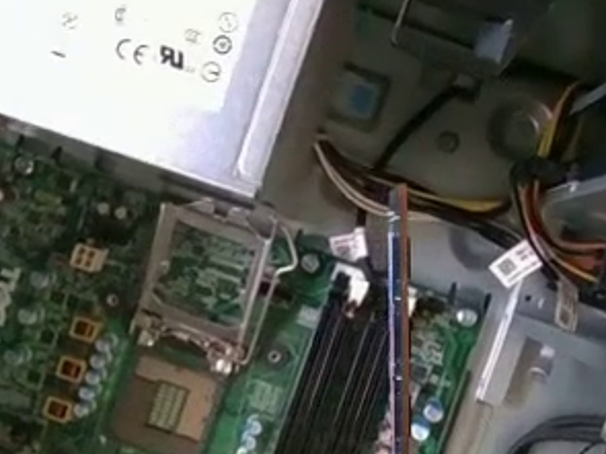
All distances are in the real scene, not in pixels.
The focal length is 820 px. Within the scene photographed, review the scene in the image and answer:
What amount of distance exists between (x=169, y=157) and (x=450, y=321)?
177mm

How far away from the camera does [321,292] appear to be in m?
0.35

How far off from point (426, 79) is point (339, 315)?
112mm

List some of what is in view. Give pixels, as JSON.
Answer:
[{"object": "ram", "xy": [397, 358]}]

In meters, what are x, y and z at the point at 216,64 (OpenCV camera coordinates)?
(-0.022, -0.042, 0.214)

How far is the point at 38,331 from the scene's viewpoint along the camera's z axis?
0.36 meters

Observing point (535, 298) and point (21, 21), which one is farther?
point (535, 298)

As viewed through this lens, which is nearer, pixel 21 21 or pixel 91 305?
pixel 21 21

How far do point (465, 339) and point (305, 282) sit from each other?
0.243 feet

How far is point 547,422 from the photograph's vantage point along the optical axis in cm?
35.5

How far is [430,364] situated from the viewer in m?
0.35

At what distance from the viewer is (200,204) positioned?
32.8 centimetres

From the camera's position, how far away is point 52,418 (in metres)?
0.35

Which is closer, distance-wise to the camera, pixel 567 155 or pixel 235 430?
pixel 567 155

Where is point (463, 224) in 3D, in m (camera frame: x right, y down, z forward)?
(0.069, -0.001, 0.349)

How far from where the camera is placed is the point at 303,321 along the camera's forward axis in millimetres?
353

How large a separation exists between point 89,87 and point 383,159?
168mm

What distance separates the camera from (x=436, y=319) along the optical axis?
349 mm
